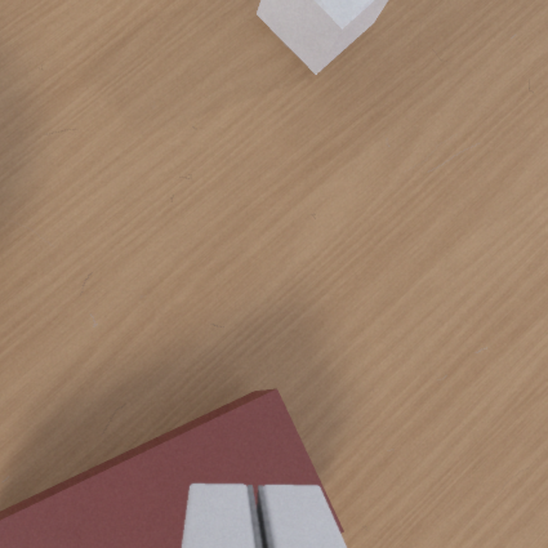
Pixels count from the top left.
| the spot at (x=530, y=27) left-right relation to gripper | right |
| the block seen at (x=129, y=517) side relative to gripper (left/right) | left |
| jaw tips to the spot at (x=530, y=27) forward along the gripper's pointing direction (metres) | 0.209 |
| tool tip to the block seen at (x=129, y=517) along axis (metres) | 0.079 |
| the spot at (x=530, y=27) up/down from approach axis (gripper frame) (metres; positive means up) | 0.087 |
